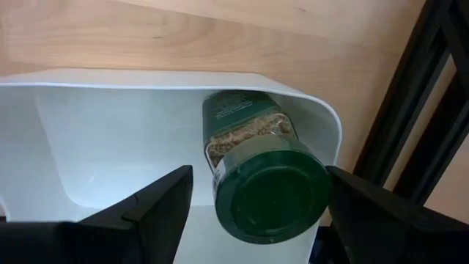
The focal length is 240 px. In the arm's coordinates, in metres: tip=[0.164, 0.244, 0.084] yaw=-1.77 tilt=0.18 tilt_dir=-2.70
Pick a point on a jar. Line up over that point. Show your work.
Jar: at (258, 176)
Spot straight below the gripper: (258, 173)
Offset right in the image ≈ -0.005 m
Offset up in the image ≈ 0.014 m
Image right, in the arm's axes = (cos(yaw), sin(yaw)) = (cos(-1.77), sin(-1.77)) = (-0.198, -0.980)
Image up, in the arm's axes = (-sin(yaw), cos(yaw)) = (0.980, -0.198)
Move = offset right × image right + offset up × image up = -0.005 × (-0.198, -0.980) + 0.014 × (0.980, -0.198) = (0.015, 0.002) m
New position = tip + move = (0.164, 0.244) + (0.015, 0.002) = (0.179, 0.246) m
Length of the move = √(0.015² + 0.002²) = 0.015 m
Lined up to begin with (within 0.02 m)? 0.015 < 0.02, so yes
